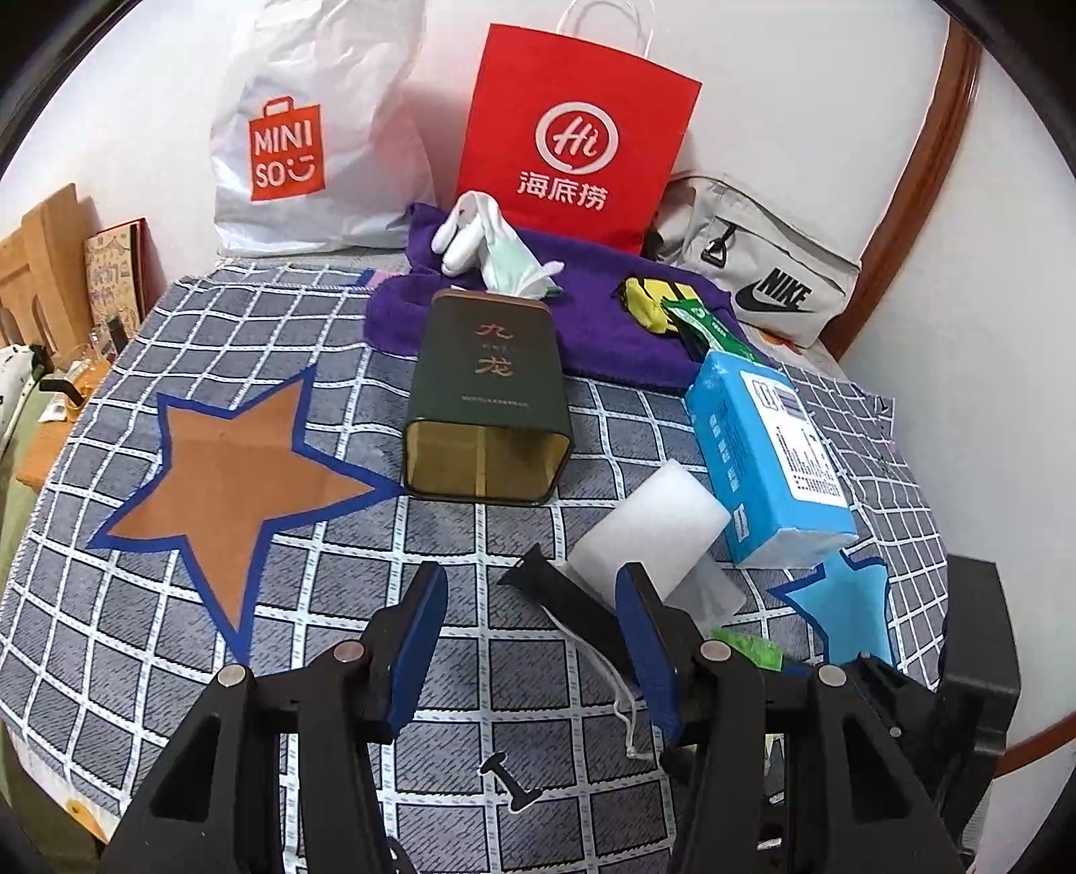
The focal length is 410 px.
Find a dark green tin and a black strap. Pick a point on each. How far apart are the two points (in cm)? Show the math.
Dark green tin: pixel (485, 397), depth ≈ 18.8 cm
Black strap: pixel (565, 599), depth ≈ 19.9 cm
Difference in the image plane ≈ 10.5 cm
Depth difference = 19.9 - 18.8 = 1.1 cm
Straight-line distance = √(difference in the image plane² + depth difference²) = √(10.5² + 1.1²) = 10.6 cm
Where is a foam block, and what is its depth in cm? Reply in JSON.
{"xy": [646, 532], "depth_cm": 19.3}
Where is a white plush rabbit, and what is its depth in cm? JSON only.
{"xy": [471, 229], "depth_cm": 31.6}
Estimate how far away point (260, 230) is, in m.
0.309
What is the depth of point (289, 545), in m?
0.181
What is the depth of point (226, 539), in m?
0.171
